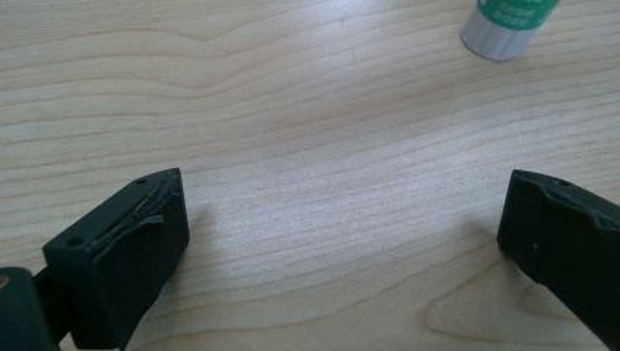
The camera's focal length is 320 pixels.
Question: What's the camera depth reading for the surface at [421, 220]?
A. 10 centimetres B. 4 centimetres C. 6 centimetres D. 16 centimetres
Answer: A

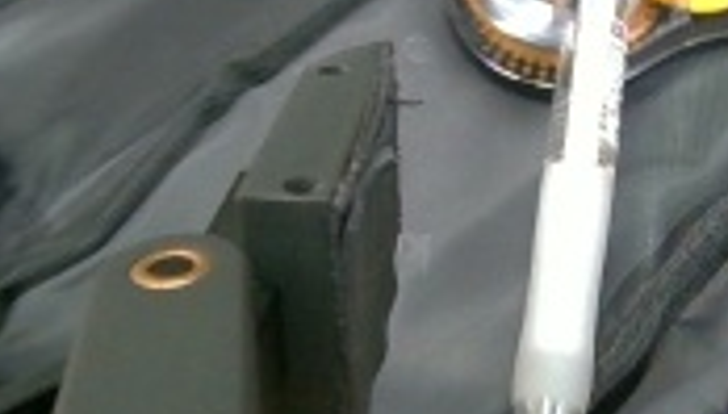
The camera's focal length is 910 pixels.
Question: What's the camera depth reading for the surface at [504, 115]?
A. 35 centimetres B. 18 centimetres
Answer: B

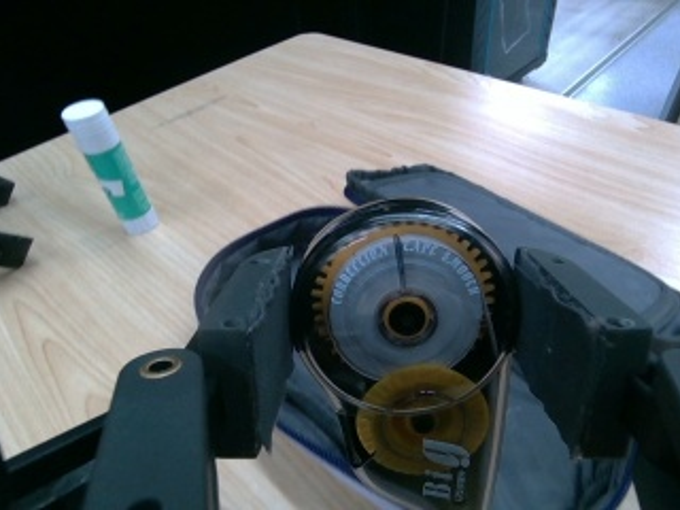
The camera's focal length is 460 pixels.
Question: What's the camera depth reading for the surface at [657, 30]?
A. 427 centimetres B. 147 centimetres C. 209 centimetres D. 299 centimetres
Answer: C

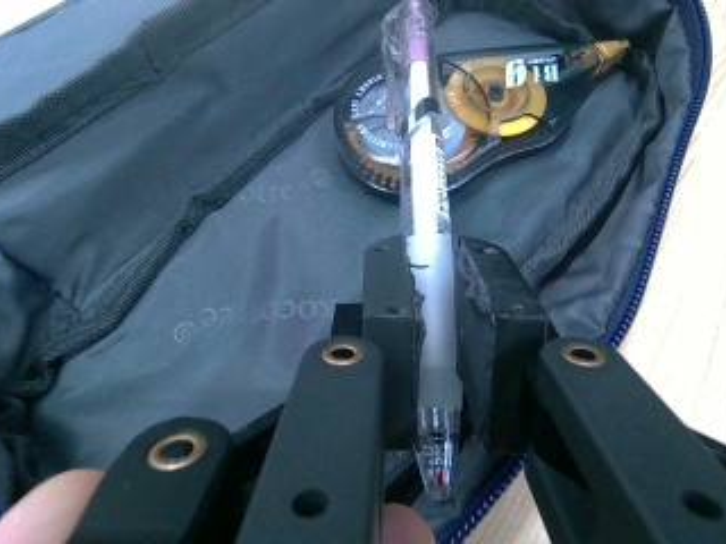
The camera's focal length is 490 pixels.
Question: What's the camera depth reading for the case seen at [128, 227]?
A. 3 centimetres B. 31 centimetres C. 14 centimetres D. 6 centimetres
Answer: C

